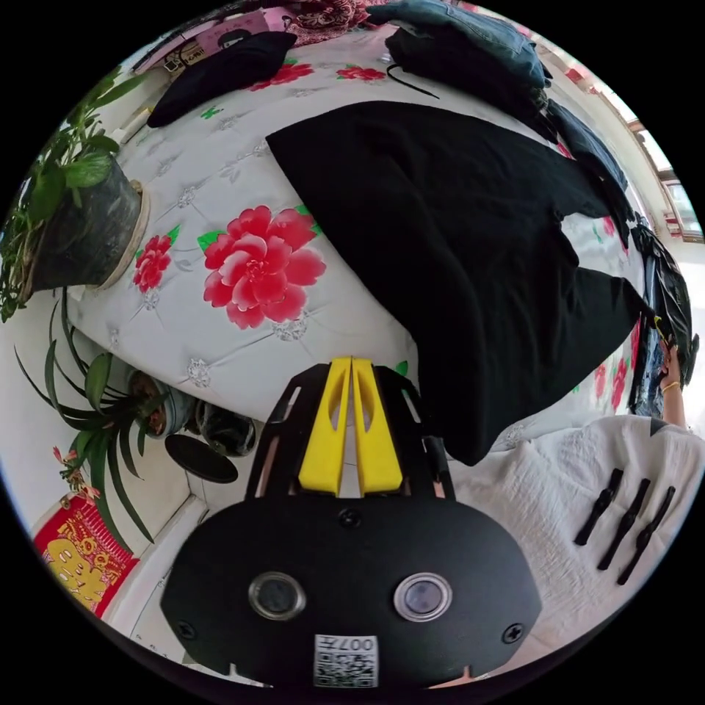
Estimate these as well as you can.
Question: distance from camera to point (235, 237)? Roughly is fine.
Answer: Roughly 16cm.

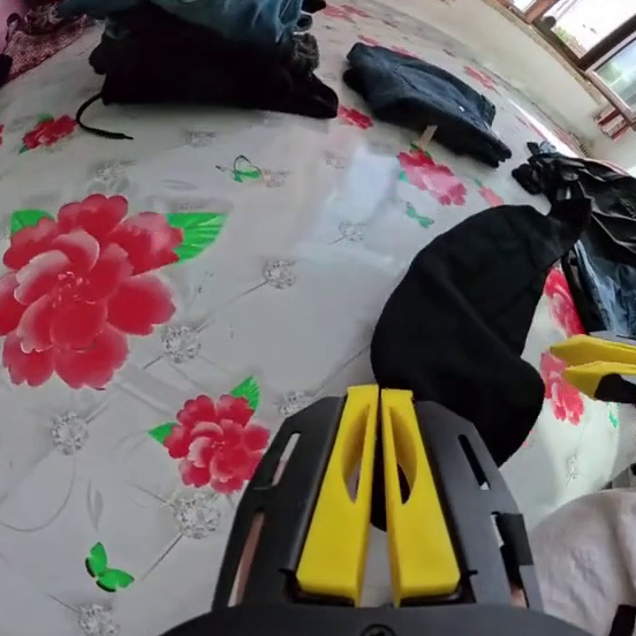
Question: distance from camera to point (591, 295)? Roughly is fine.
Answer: Roughly 51cm.

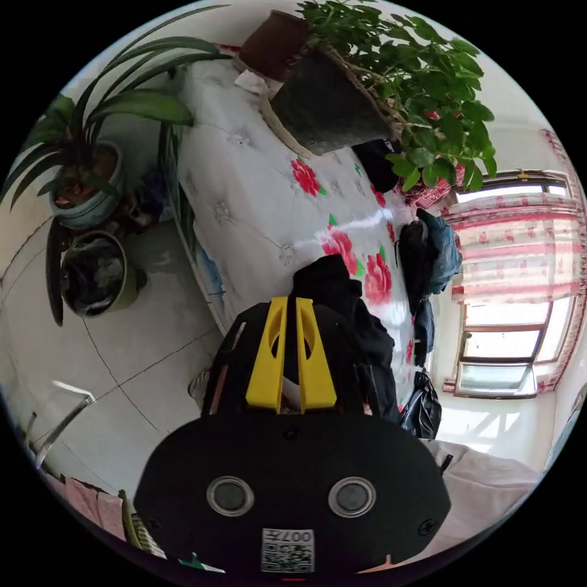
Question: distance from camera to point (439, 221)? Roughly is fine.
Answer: Roughly 44cm.

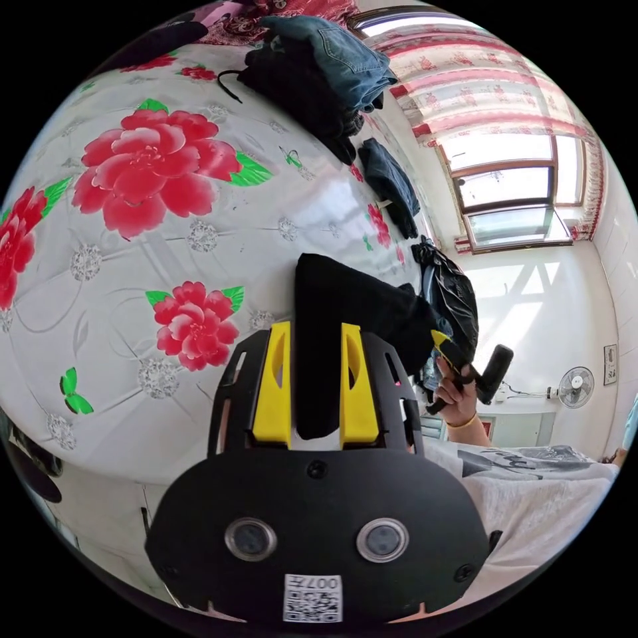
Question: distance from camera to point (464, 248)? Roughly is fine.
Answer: Roughly 170cm.

